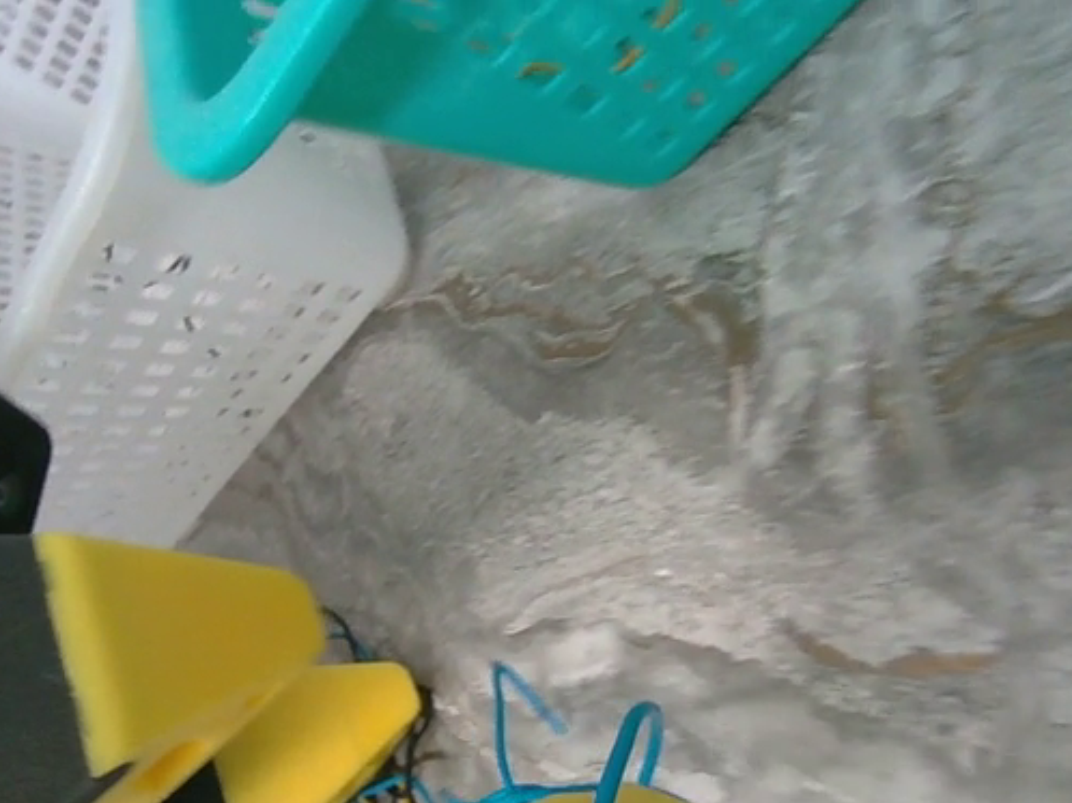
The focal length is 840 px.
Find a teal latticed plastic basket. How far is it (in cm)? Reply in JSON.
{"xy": [599, 89], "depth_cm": 16.0}
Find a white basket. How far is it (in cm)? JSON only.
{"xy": [156, 311], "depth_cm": 22.4}
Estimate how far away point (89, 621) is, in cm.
11.2
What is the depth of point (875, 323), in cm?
16.3
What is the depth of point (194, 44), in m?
0.148
